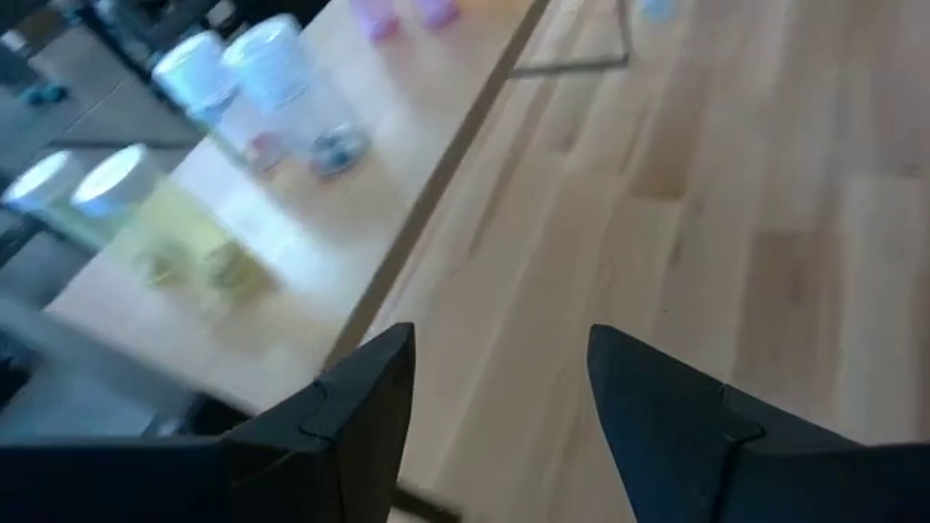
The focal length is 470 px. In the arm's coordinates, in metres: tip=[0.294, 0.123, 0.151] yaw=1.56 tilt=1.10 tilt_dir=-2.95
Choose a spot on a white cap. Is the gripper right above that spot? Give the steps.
White cap: at (118, 186)
Spot straight below the gripper: (613, 512)
Gap right in the image ≈ -0.116 m
Gap up in the image ≈ 0.060 m
Image right, in the arm's axes = (cos(yaw), sin(yaw)) = (cos(1.56), sin(1.56)) = (0.011, 1.000)
Image up, in the arm's axes = (-sin(yaw), cos(yaw)) = (-1.000, 0.011)
Move = gap right × image right + gap up × image up = -0.116 × (0.011, 1.000) + 0.060 × (-1.000, 0.011) = (-0.061, -0.115) m
New position = tip + move = (0.294, 0.123) + (-0.061, -0.115) = (0.233, 0.008) m
Length of the move = √((-0.061)² + (-0.115)²) = 0.130 m
Lined up (within 0.02 m)? 0.130 ≥ 0.02, so no
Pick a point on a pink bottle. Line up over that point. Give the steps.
Pink bottle: at (379, 28)
Spot straight below the gripper: (613, 512)
Gap right in the image ≈ -0.071 m
Gap up in the image ≈ 0.242 m
Image right, in the arm's axes = (cos(yaw), sin(yaw)) = (cos(1.56), sin(1.56)) = (0.011, 1.000)
Image up, in the arm's axes = (-sin(yaw), cos(yaw)) = (-1.000, 0.011)
Move = gap right × image right + gap up × image up = -0.071 × (0.011, 1.000) + 0.242 × (-1.000, 0.011) = (-0.243, -0.068) m
New position = tip + move = (0.294, 0.123) + (-0.243, -0.068) = (0.051, 0.055) m
Length of the move = √((-0.243)² + (-0.068)²) = 0.252 m
Lined up before the move (within 0.02 m)? 0.252 ≥ 0.02, so no
